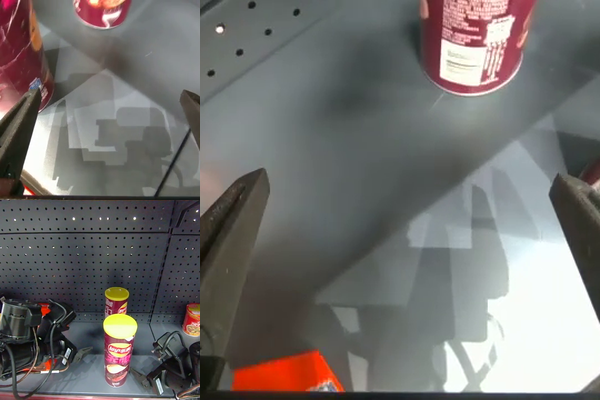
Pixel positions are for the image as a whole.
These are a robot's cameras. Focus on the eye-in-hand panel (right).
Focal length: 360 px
**how far away is the surface at 251,327 from the camera in this shot
Report lengths in inches.**
7.9 inches.

**Between the surface at 307,251 and the surface at 450,303, how far is it in inches?**
3.4 inches.

**If I'm looking through this camera, how far away is the surface at 594,263 in inches?**
4.0 inches.

**What is the direct line distance between the surface at 594,263 and the surface at 576,367 in inches?**
4.1 inches.

**Quick one: depth of the surface at 451,320 in inches?**
7.5 inches.

**Looking at this photo, what's the depth of the surface at 450,303 in inches?**
7.6 inches.

**Could you estimate how far the surface at 307,251 is from the camera in inches?**
8.3 inches.

